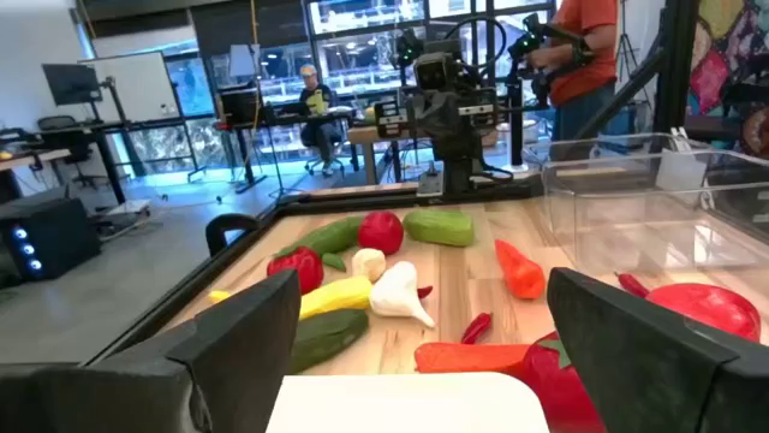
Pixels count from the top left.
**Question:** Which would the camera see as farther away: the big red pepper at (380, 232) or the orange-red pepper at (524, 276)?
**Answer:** I'd go with the big red pepper.

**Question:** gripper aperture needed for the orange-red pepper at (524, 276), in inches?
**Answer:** 1.4 inches wide.

